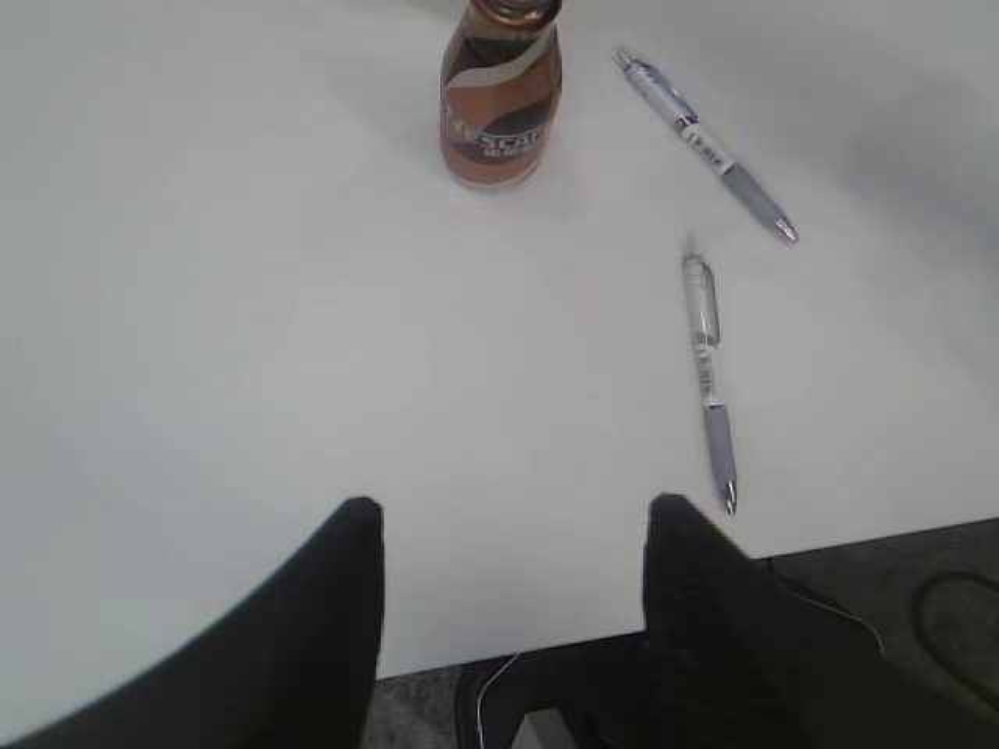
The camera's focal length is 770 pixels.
Work out how far the gripper fingertips are from the pen at <643, 77>.
1. 67.9 centimetres
2. 21.5 centimetres
3. 38.2 centimetres
4. 120.5 centimetres
3.
Work out how far the gripper fingertips are from the coffee bottle.
1. 47.4 centimetres
2. 25.3 centimetres
3. 13.5 centimetres
4. 88.6 centimetres
2.
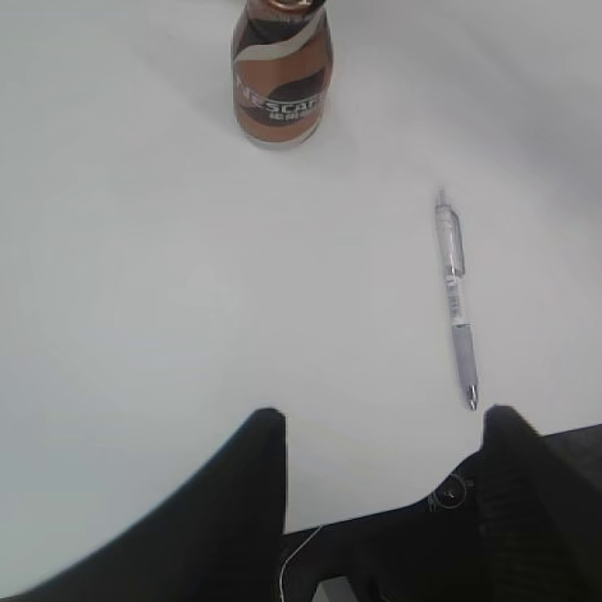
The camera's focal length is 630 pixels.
Work out how far the gripper fingertips are from the coffee bottle.
1. 9.6 centimetres
2. 41.5 centimetres
3. 15.6 centimetres
4. 25.4 centimetres
4.
Work out how far the gripper fingertips are from the pen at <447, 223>.
1. 31.7 centimetres
2. 141.9 centimetres
3. 15.0 centimetres
4. 67.1 centimetres
1.
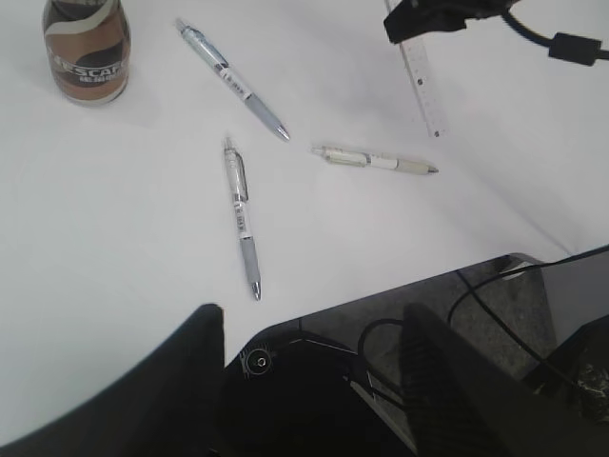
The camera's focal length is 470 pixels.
Work out how far the gripper fingertips are from the pen at <193, 37>.
1. 22.9 centimetres
2. 38.5 centimetres
3. 8.1 centimetres
4. 13.6 centimetres
2.
Work out how far the gripper fingertips are from the coffee bottle.
1. 55.5 centimetres
2. 27.7 centimetres
2.
